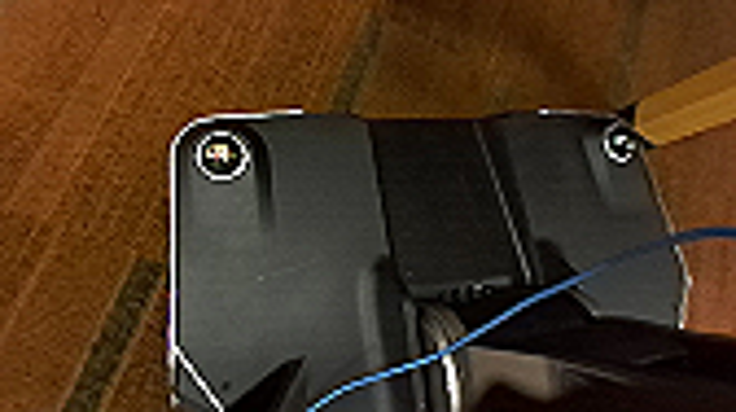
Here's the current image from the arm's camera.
1. What's the depth to the spot at (x=593, y=208)?
54.8cm
2. What distance is the spot at (x=151, y=138) from the camera at?
68.7cm
3. Is the spot at (x=462, y=76) farther from the camera than the spot at (x=19, y=287), or is it the other way around?
the spot at (x=462, y=76)
4. For this photo, is the spot at (x=251, y=370) or the spot at (x=28, y=98) closer to the camera?
the spot at (x=251, y=370)
5. Find the distance between the spot at (x=291, y=238) and the camera.
42.5cm
6. If you stretched a string from the spot at (x=28, y=98) straight to the spot at (x=593, y=208), how long would it be?
90.0cm
7. Not the pixel distance, the real one: how far is the spot at (x=291, y=238) from the spot at (x=251, y=370)?
13.4cm
